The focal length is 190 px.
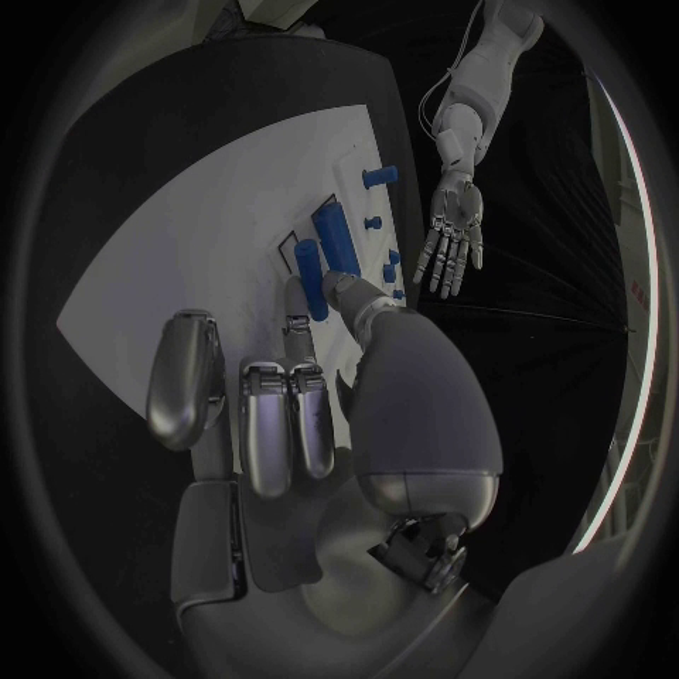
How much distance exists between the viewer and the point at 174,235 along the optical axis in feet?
0.240

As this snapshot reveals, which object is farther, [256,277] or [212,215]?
[256,277]

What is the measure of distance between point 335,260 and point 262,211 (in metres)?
0.065

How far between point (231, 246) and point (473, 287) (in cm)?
91.9

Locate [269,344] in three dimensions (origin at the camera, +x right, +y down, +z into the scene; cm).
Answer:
(-4.9, 0.4, 13.7)

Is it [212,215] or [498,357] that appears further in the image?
[498,357]

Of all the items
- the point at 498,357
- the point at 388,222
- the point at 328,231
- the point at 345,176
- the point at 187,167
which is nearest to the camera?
the point at 187,167

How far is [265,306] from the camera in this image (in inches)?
5.08

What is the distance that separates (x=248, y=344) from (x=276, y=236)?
0.065 meters

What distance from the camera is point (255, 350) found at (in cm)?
12.7

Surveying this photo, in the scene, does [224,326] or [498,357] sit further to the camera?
[498,357]

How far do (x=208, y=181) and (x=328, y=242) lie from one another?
9.3 centimetres

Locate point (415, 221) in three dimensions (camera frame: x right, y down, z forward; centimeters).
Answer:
(22.2, -25.9, 45.9)

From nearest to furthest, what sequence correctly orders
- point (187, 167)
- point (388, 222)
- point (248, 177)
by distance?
point (187, 167), point (248, 177), point (388, 222)

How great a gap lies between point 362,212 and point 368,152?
0.280ft

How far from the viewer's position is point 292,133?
0.119 metres

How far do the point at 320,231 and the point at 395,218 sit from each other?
255 millimetres

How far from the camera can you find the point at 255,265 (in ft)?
0.387

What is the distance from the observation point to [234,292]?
10.9 centimetres

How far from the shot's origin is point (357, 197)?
7.81 inches

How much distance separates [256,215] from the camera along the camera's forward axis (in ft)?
0.367

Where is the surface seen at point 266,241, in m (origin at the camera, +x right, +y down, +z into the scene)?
(-0.048, -0.055, 0.122)

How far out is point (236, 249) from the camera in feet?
0.346
